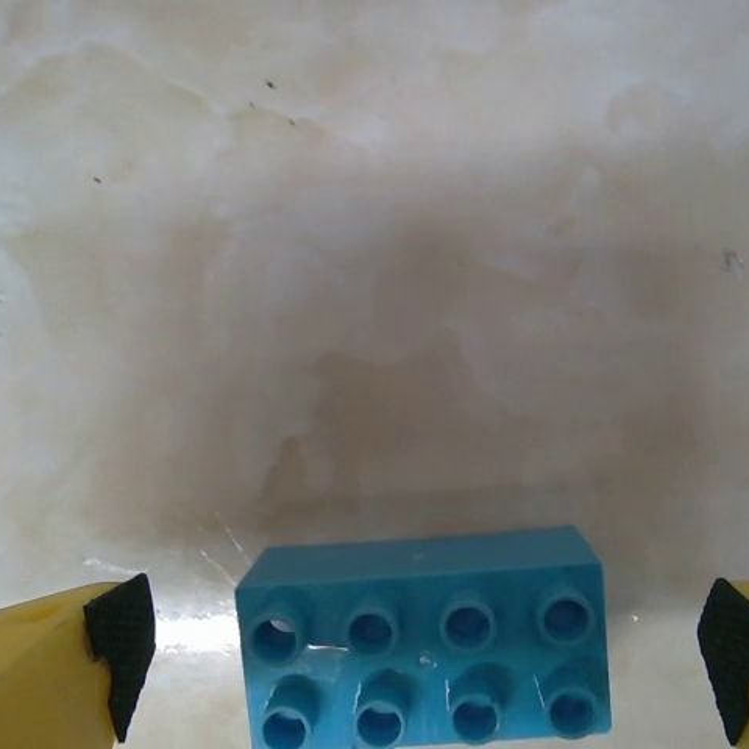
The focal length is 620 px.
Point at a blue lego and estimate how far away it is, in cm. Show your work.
Pixel: (462, 638)
Opposite edges: (241, 656), (604, 630)
Apparent size = sqrt((604 - 241)^2 + (656 - 630)^2) = 364 px
Real size ≈ 6.2 cm
Depth = focal length * real size / apparent size = 620 * 6.2 / 364 = 10.6 cm
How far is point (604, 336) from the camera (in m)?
0.119
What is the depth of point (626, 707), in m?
0.124
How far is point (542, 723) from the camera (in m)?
0.105
